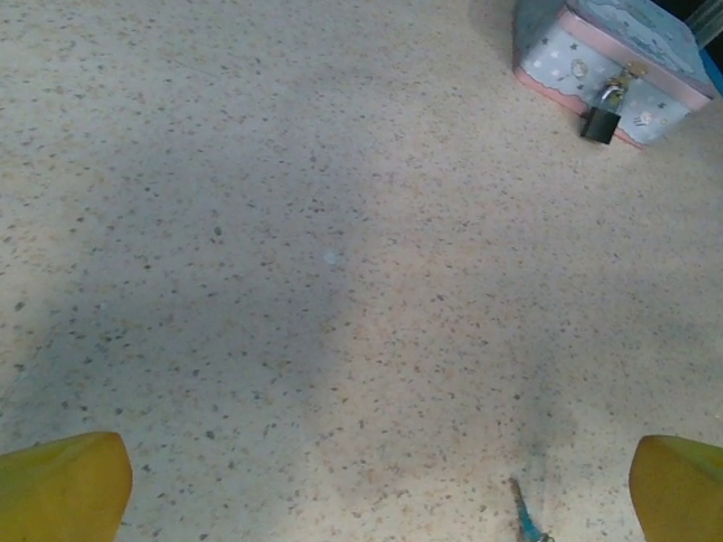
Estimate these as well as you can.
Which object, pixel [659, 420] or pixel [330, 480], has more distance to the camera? pixel [659, 420]
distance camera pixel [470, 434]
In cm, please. 27.4
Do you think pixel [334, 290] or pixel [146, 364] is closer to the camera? pixel [146, 364]
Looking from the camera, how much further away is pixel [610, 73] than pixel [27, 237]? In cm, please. 22.3
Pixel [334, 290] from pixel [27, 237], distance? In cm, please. 14.8
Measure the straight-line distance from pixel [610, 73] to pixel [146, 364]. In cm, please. 45.1
